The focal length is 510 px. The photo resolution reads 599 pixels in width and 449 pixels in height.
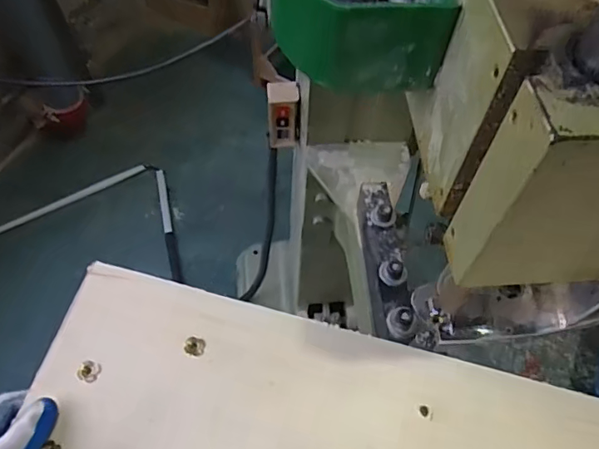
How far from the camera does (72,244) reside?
1624 mm

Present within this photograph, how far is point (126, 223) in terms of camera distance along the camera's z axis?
1.67 meters

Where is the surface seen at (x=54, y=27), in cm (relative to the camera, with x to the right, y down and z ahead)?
(-80.9, -65.0, 167.7)

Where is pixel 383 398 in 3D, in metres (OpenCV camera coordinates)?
(0.069, 0.144, 0.419)

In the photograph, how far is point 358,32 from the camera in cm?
26.4

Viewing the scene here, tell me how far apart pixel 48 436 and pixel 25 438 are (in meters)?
0.02

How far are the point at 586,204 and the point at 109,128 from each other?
185.3 centimetres

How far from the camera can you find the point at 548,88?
0.19 metres

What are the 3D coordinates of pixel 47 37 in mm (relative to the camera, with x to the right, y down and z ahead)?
(-834, -619, 1683)

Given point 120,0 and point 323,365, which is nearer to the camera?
point 323,365

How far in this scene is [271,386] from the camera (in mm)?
419

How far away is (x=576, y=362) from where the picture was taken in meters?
1.45

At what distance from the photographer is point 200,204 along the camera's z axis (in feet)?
5.78

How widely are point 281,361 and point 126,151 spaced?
1.64 m

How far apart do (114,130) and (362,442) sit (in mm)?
1707

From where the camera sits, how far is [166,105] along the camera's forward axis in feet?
6.30

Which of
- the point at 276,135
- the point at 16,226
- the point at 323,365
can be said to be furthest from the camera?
the point at 16,226

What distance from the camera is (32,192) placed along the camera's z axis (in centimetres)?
172.5

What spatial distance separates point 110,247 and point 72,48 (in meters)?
0.73

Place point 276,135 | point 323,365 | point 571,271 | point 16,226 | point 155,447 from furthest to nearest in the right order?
point 16,226, point 276,135, point 323,365, point 155,447, point 571,271

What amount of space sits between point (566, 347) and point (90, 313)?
56.24 inches

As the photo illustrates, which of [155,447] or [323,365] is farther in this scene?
[323,365]

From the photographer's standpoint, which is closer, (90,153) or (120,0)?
(90,153)
